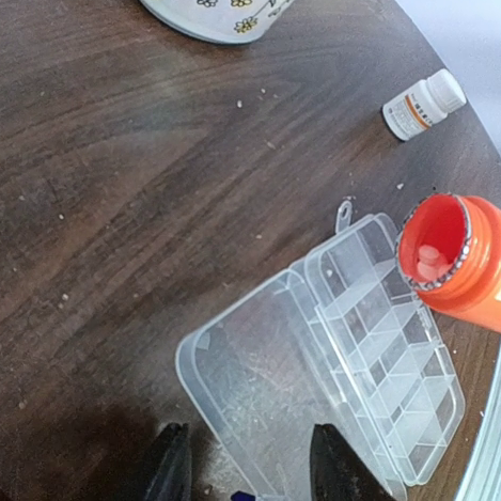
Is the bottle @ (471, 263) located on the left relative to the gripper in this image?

No

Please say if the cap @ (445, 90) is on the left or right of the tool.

Right

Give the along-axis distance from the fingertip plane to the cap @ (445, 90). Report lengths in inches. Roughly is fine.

6 in

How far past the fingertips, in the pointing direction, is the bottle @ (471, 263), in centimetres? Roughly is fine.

4 cm

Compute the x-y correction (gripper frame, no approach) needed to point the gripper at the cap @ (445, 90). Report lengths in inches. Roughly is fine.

5 in right / 4 in up

